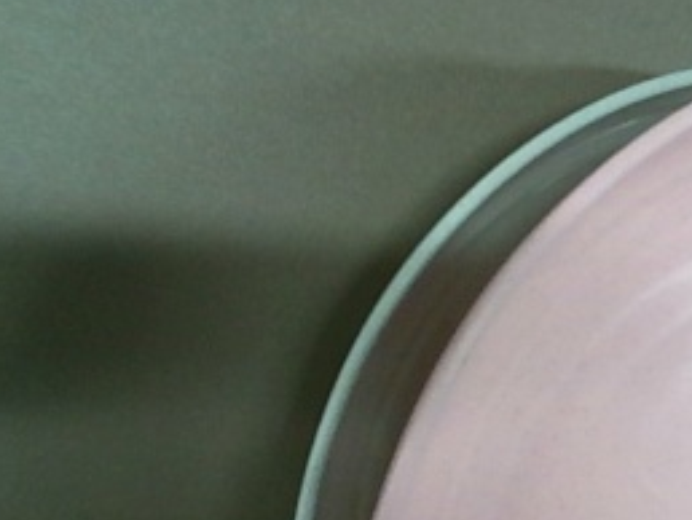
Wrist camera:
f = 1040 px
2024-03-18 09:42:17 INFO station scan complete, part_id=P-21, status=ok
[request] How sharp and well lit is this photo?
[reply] It is rather dim and a little soft and grainy.
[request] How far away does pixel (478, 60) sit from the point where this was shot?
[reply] 21 cm.
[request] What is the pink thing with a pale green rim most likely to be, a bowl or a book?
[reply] bowl
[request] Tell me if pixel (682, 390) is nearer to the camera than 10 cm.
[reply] No.
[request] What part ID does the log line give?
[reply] P-21
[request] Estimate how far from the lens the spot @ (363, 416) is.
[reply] 18 cm.
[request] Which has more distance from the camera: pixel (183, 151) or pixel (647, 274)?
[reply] Pixel (183, 151).
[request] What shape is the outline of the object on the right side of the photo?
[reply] round, curved edge
